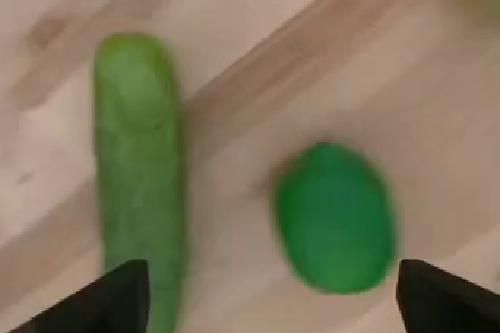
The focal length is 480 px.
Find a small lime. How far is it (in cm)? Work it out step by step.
Location: (335, 216)
Opposite edges: (321, 143), (348, 293)
Apparent size = √((348 - 321)² + (293 - 143)²) = 152 px
Real size ≈ 5.8 cm
Depth = focal length × real size / apparent size = 480 × 5.8 / 152 = 18.3 cm
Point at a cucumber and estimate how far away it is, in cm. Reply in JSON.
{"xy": [142, 194], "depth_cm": 16.9}
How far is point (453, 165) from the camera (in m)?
0.211
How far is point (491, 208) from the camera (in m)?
0.221
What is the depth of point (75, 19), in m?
0.176
